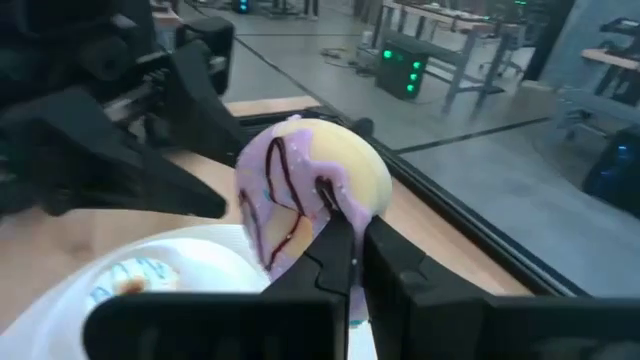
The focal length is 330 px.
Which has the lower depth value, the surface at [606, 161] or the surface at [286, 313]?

surface at [286, 313]

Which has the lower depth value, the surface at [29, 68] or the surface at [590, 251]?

surface at [29, 68]

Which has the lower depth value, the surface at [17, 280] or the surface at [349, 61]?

surface at [17, 280]

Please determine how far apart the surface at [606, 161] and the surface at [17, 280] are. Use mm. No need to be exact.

3313

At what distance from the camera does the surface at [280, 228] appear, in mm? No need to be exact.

126

